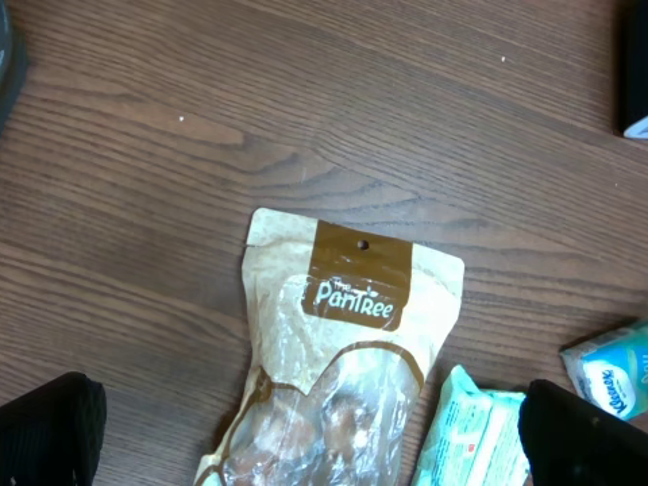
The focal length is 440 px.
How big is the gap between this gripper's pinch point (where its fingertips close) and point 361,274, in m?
0.19

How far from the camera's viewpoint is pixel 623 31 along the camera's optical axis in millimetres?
348

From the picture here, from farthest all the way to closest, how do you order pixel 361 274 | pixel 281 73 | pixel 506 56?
pixel 506 56
pixel 281 73
pixel 361 274

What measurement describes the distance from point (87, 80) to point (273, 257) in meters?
0.17

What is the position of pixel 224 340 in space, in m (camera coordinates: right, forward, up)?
(-0.068, 0.297, -0.067)

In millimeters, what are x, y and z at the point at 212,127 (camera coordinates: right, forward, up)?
(-77, 301, 80)

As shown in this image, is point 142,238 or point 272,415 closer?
point 272,415

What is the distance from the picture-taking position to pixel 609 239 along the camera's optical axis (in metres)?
0.34

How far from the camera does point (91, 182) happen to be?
288 mm

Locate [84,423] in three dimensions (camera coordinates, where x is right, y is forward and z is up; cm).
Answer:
(-5.1, 9.1, -3.8)

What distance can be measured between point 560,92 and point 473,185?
10.2 centimetres

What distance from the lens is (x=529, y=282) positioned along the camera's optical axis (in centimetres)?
32.8

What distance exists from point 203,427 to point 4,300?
0.15 meters

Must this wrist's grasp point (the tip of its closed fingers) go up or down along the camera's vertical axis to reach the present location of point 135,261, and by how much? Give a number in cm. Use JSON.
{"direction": "up", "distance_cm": 2.2}

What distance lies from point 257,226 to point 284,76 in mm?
109

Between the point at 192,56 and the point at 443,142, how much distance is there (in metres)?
0.19

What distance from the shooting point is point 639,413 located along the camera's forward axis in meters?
0.31

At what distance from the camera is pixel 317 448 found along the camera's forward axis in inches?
10.72

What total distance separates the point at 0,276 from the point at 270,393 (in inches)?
7.62

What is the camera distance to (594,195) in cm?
33.8

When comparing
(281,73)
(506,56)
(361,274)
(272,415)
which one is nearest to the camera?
(272,415)

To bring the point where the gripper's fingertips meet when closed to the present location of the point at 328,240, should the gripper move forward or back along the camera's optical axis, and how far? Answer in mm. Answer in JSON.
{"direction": "forward", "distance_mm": 197}

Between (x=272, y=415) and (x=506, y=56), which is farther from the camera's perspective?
(x=506, y=56)

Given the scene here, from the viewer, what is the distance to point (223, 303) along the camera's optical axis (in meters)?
0.30

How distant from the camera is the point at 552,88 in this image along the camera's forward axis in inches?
13.26

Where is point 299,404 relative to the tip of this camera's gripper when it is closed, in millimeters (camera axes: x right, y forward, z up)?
(-11, 174, -66)

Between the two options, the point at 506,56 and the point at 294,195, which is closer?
the point at 294,195
